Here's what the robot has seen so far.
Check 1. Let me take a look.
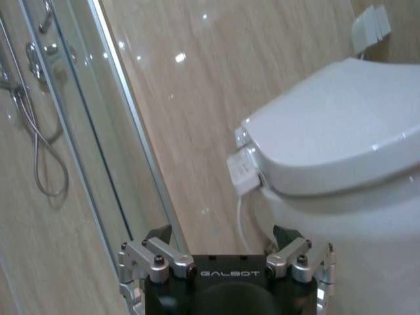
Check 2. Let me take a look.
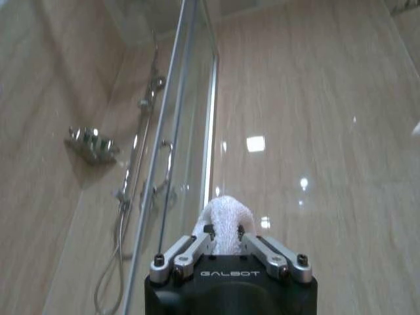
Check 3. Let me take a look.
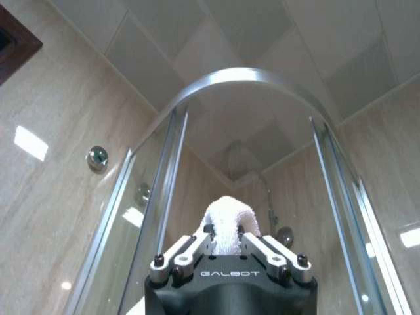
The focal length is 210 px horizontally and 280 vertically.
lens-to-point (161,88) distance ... 1187 millimetres.
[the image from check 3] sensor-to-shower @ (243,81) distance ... 750 millimetres.
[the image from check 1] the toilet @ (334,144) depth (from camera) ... 332 millimetres.
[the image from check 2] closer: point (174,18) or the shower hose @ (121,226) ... The shower hose @ (121,226).
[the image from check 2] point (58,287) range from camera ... 1012 millimetres.
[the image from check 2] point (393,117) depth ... 917 millimetres.
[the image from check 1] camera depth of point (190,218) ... 918 millimetres.
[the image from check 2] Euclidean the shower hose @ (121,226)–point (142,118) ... 522 millimetres.
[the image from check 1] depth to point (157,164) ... 929 millimetres.
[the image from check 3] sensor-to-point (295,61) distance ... 1013 millimetres.
